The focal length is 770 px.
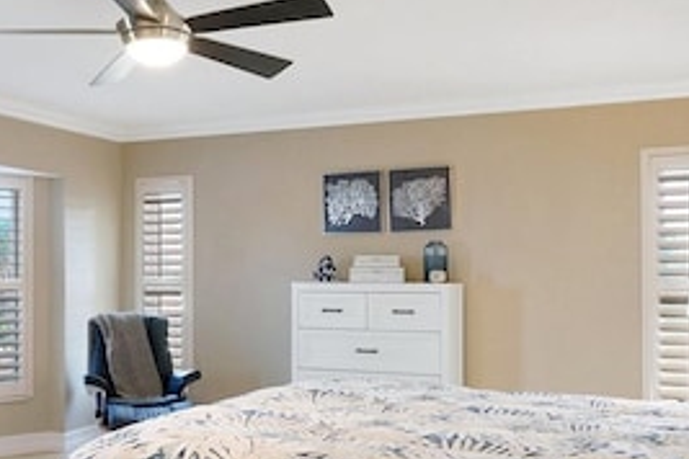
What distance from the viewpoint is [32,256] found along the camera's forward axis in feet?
18.7

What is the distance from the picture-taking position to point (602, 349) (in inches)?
196

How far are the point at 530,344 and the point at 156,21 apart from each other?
133 inches

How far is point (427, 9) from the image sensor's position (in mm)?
3603

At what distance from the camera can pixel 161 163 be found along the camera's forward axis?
6.20 metres

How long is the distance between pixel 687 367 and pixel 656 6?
7.45ft

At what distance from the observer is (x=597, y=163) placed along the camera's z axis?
16.7 feet

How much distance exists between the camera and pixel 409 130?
552cm

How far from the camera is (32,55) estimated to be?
163 inches

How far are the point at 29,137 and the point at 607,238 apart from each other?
13.1 ft

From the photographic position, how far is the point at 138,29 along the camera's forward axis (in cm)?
273

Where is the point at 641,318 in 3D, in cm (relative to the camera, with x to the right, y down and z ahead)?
(180, 57, 492)

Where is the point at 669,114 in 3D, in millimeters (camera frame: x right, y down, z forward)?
(1941, -671, 5000)

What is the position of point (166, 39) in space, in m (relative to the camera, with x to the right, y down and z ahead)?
(-0.64, -0.67, 2.75)

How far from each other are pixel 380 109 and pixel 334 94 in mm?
508

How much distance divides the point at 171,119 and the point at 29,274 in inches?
63.5

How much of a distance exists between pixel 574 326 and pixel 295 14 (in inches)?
125

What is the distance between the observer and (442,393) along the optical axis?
3256 mm
